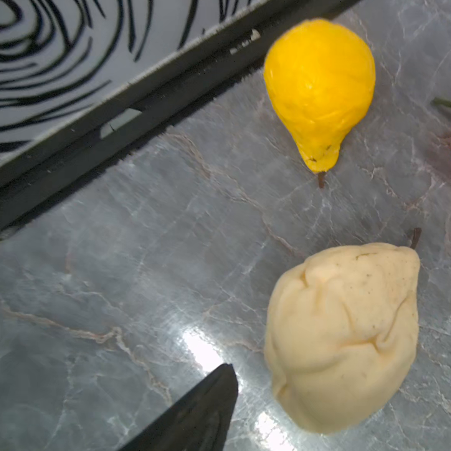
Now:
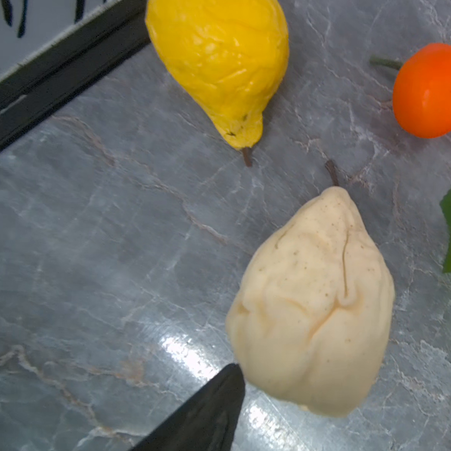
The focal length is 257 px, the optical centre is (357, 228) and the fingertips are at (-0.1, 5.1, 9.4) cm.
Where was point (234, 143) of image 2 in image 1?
[313, 168]
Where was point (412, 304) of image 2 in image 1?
out of view
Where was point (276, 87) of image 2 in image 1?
[357, 123]
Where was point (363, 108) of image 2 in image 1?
[424, 143]
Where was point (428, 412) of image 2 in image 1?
out of view
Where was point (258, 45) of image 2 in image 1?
[355, 91]
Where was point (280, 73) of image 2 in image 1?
[365, 112]
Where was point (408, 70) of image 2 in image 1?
out of view
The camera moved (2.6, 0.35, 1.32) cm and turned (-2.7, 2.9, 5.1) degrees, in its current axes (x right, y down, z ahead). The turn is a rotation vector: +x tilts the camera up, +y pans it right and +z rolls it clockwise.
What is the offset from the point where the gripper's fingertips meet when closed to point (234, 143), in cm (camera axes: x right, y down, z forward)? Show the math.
Match in image 1: (313, 168)
Lens distortion: small
With the camera's turn undone = (313, 168) rotated by (2.7, -2.9, -5.1) degrees = (293, 159)
Shift in x = 293 − 234 = 59 px
Pixels from centre = 293 − 357 = -64 px
Depth = (focal length × move right − pixels from centre × move ahead) / shift = (257 × 2.6 − (-64) × 1.32) / 59 = (668.2 − (-84.48)) / 59 = 752.68 / 59 = 12.8 cm
Right of the camera ≈ -6.0 cm
Down from the camera ≈ -3.9 cm
Offset = (right, down, depth) − fingertips = (-6.0, -3.9, 12.8) − (-0.1, 5.1, 9.4) = (-5.9, -9.0, 3.4) cm
Between the fingers? no
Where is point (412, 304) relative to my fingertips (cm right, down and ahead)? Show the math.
Match in image 1: out of view, so can't triangulate
Depth by eye ≈ 15.7 cm
Right of the camera ≈ 3.4 cm
Down from the camera ≈ 4.3 cm
Offset = (right, down, depth) − fingertips = (3.4, 4.3, 15.7) − (-0.1, 5.1, 9.4) = (3.5, -0.8, 6.3) cm
Between the fingers? no
